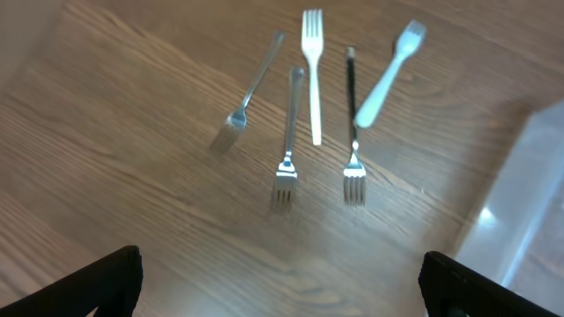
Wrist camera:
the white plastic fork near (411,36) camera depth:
14.3 inches
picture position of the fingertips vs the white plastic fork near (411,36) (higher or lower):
lower
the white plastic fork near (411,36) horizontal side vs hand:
right
